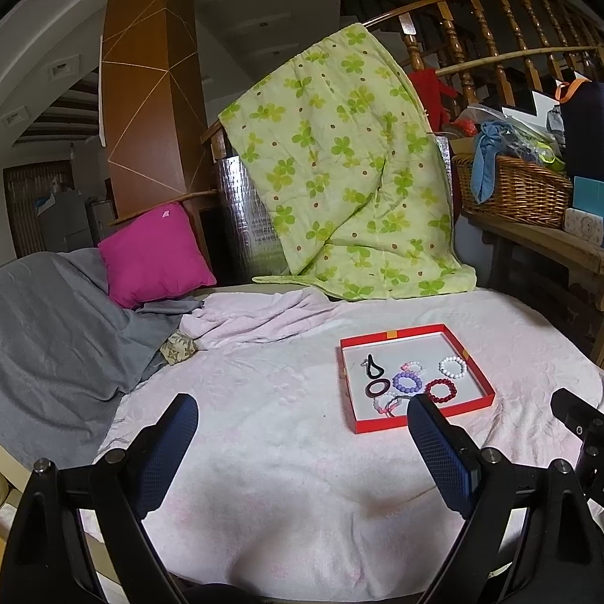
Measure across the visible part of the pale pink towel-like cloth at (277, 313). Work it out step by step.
Real size ≈ 51.7 cm
Endpoints: (180, 324), (341, 307)
Size in pixels = sqrt((341 - 180)^2 + (324 - 307)^2) = 162 px
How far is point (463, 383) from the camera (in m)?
0.485
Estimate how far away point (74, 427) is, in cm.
48.2
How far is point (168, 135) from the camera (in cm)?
86.3
